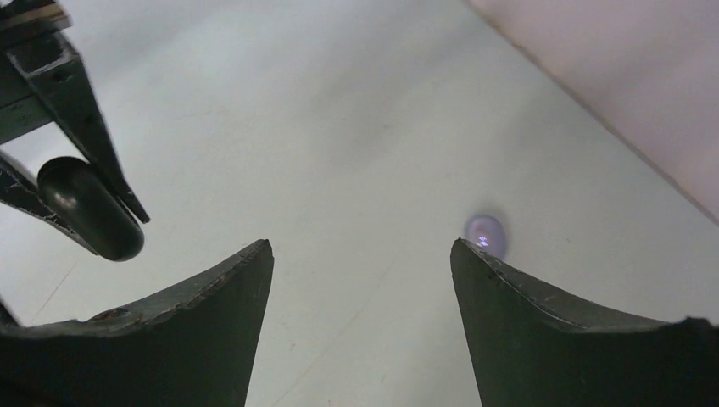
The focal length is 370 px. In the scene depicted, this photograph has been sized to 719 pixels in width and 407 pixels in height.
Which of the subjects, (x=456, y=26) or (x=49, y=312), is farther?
(x=456, y=26)

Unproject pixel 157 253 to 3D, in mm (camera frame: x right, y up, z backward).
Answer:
(-232, -54, -410)

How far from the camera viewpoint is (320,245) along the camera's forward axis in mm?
434

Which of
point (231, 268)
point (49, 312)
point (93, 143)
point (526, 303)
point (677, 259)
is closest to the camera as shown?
point (526, 303)

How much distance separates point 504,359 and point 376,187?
1.227 feet

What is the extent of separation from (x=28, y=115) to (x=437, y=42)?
0.49 m

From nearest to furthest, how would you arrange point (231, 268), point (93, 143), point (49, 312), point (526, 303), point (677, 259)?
1. point (526, 303)
2. point (231, 268)
3. point (93, 143)
4. point (49, 312)
5. point (677, 259)

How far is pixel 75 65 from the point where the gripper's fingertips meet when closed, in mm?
144

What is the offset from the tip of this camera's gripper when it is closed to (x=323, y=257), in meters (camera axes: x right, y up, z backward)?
(-0.046, -0.044, -0.281)

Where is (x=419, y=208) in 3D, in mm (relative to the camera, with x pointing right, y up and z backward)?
(71, -4, -461)

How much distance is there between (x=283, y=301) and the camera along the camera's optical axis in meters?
0.41

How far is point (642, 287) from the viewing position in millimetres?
465

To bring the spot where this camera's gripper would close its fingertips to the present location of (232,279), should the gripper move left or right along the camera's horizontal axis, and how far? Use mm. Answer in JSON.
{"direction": "left", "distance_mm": 36}

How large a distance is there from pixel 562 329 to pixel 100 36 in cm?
61.6

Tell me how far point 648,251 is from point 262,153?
20.60 inches

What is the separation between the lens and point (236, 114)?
46.9 cm

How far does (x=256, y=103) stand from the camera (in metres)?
0.48

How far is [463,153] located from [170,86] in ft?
1.29

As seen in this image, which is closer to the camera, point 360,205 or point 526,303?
point 526,303

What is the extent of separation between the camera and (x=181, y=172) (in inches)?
17.31

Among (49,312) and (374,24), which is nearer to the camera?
(49,312)

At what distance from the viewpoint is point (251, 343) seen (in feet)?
0.40

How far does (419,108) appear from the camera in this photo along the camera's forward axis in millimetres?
503

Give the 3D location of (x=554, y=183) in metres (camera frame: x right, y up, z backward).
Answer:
(0.261, 0.029, -0.494)

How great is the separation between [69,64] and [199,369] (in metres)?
0.15

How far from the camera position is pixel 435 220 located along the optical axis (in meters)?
0.46

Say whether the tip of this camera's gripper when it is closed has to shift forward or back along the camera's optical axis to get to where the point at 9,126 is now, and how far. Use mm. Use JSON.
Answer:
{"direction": "forward", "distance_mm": 41}
